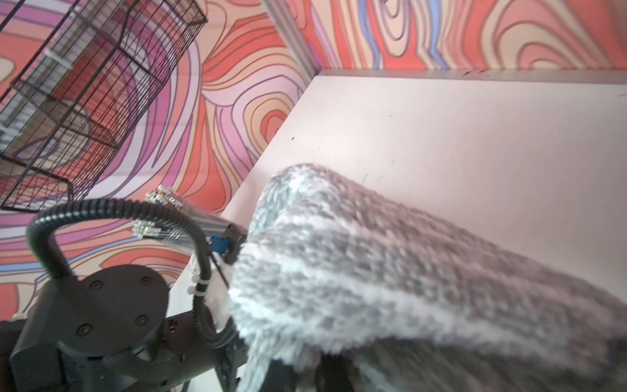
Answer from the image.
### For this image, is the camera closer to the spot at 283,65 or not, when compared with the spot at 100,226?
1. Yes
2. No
2.

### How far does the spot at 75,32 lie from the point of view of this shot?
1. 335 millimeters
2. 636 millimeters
1.

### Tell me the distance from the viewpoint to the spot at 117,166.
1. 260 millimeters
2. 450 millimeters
2.

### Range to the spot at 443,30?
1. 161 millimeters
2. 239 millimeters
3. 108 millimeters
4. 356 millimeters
4.

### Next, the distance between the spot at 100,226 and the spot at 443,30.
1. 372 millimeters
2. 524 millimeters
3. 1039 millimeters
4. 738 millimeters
4.

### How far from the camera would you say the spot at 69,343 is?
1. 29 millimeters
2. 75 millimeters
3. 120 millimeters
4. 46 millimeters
3.

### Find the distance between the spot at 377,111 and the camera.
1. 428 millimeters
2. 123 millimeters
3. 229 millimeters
1.

